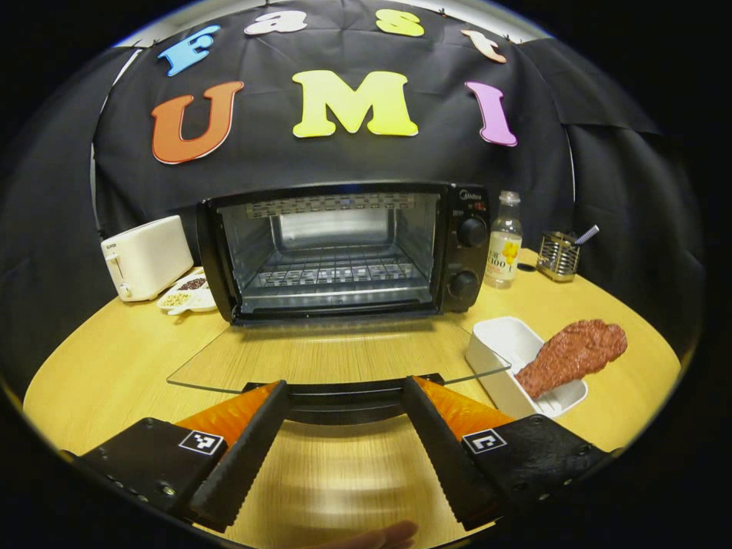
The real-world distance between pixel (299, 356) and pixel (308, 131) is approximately 59 cm.
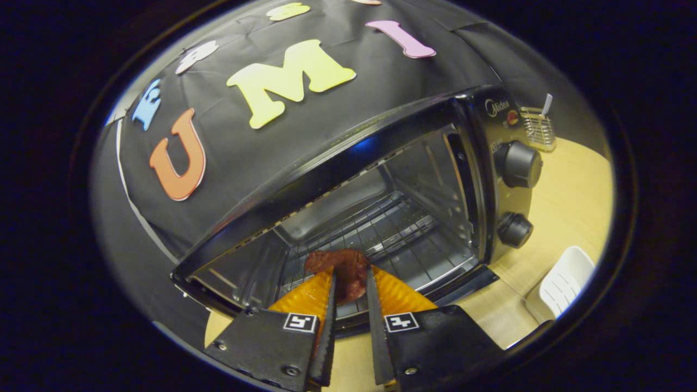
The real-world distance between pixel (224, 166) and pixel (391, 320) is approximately 55 cm.
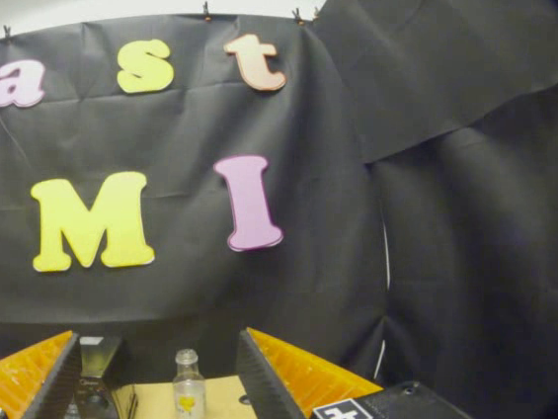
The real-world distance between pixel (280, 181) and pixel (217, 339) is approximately 57 cm.
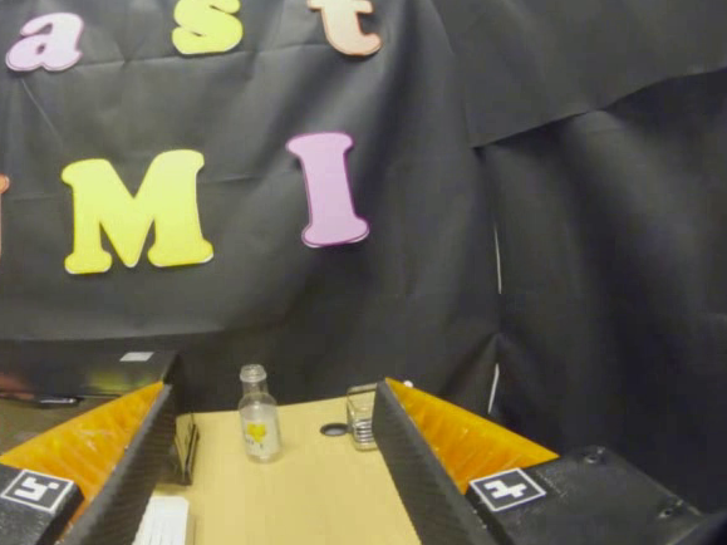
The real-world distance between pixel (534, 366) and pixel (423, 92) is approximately 87 cm.
